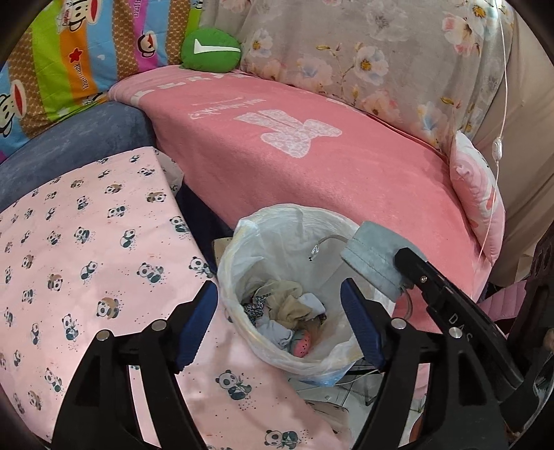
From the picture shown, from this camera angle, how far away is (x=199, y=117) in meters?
0.460

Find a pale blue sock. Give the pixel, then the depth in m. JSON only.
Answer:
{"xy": [277, 331], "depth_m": 0.384}

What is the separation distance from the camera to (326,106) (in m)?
0.735

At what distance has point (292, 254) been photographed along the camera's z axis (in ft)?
1.371

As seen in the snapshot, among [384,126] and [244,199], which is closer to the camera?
[244,199]

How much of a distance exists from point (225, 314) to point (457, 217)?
1.968ft

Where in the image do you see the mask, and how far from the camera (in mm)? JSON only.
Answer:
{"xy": [374, 260], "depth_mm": 167}

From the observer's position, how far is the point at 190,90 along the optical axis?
607mm

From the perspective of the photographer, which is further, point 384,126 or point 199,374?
point 384,126

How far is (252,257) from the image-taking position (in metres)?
0.332

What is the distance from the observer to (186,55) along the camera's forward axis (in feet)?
2.698

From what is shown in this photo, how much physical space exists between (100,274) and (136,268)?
0.192ft

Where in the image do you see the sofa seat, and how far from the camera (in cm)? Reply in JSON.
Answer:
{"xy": [312, 163], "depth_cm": 40.6}

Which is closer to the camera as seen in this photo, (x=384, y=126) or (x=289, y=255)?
(x=289, y=255)

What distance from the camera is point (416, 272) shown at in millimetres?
136

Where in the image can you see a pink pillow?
[478,194]

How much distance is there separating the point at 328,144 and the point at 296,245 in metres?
0.266

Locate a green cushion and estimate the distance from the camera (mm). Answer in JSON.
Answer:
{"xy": [211, 50], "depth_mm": 831}

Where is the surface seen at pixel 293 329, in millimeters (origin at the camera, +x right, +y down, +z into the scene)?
(33, 219, 407)

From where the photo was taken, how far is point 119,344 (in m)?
0.063

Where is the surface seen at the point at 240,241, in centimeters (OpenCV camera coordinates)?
(-4.9, 2.2, 28.0)

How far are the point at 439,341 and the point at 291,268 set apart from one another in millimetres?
386

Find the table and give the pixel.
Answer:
[87, 260]
